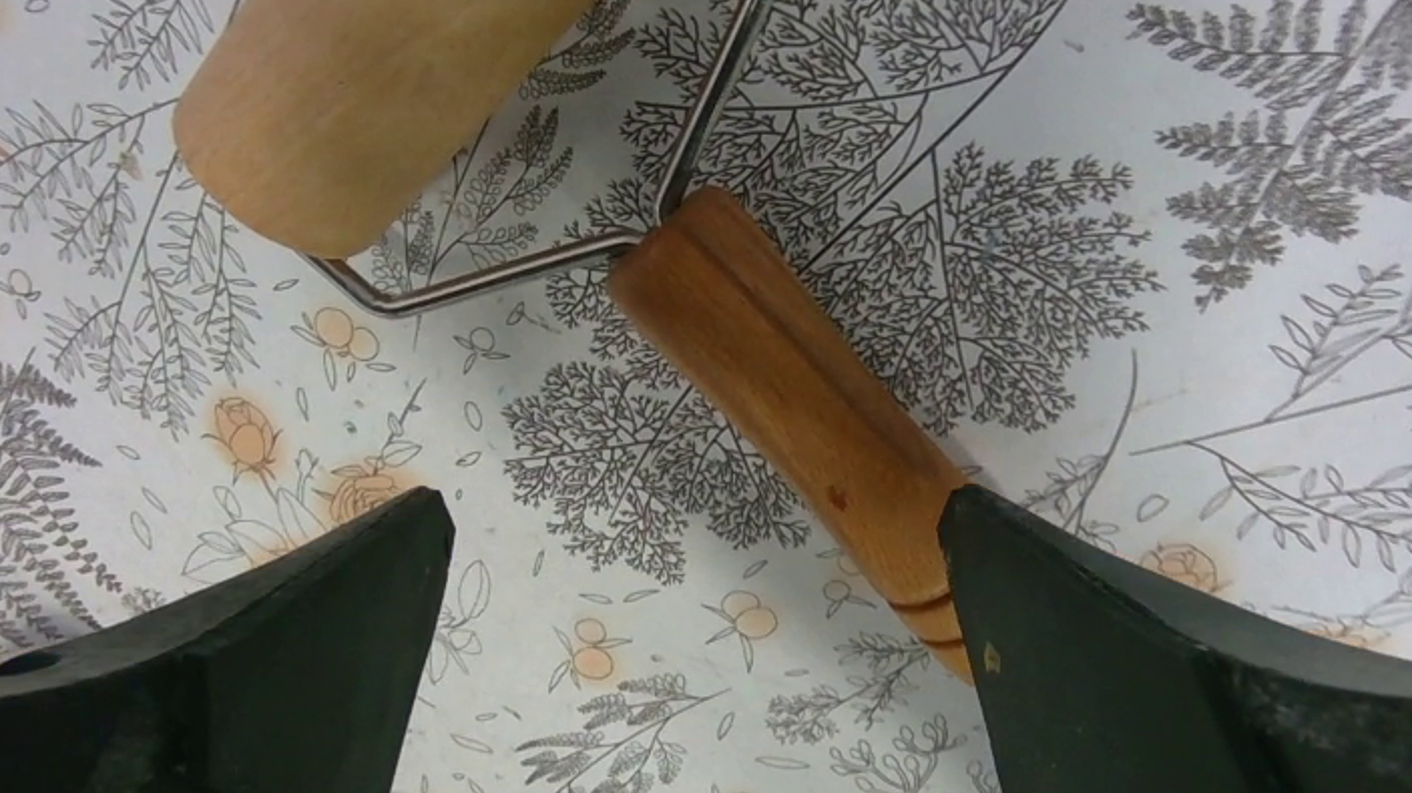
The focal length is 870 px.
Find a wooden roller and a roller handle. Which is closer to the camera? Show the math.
Wooden roller: pixel (410, 7), depth: about 12.6 cm
Roller handle: pixel (712, 298), depth: about 14.6 cm
Compare the depths: 12.6 < 14.6
Answer: wooden roller
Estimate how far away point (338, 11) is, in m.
0.127
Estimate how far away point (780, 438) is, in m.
0.160
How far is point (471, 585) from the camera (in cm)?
22.6
